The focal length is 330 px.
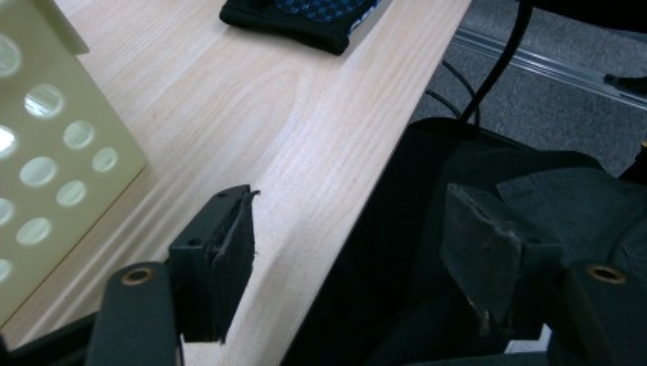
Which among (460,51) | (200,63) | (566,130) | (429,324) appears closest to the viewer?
(200,63)

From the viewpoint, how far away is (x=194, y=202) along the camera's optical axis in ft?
0.443

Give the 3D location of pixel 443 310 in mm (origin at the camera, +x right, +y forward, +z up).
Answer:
(80, 220, -85)

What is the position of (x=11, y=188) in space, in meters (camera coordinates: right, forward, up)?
(-0.087, 0.091, -0.001)

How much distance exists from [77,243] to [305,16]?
5.76 inches

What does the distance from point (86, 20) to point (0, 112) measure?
0.134 meters

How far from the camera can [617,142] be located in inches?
42.61

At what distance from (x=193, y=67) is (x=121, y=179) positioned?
0.070 meters

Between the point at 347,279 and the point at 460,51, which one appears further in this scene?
the point at 460,51

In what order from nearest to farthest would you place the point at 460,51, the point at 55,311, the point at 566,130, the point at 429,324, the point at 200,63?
the point at 55,311 → the point at 200,63 → the point at 429,324 → the point at 566,130 → the point at 460,51

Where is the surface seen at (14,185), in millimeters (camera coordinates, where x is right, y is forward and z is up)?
(-86, 92, -1)

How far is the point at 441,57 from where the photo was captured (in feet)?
0.585

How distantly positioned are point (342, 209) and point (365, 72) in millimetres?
78

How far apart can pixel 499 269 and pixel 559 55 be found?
1.558 meters

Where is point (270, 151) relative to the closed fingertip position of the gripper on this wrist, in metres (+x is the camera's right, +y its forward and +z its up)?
(-0.033, 0.034, 0.021)

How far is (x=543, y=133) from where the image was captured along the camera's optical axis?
42.71 inches

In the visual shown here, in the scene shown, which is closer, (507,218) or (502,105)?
(507,218)

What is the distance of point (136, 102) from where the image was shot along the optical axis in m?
0.156

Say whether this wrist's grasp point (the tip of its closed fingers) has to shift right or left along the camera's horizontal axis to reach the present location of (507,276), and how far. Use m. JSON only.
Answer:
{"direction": "right", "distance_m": 0.029}

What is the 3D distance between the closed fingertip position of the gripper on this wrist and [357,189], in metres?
0.028

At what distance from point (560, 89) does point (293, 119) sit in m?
1.380

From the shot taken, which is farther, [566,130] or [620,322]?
[566,130]

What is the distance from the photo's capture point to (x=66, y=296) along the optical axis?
0.382 feet

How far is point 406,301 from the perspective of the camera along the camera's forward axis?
0.267 meters

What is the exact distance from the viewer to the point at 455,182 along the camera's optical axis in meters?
0.274

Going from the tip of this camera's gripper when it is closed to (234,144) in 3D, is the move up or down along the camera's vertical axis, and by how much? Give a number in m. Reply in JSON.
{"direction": "up", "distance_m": 0.025}

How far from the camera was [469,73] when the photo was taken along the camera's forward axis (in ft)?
3.922
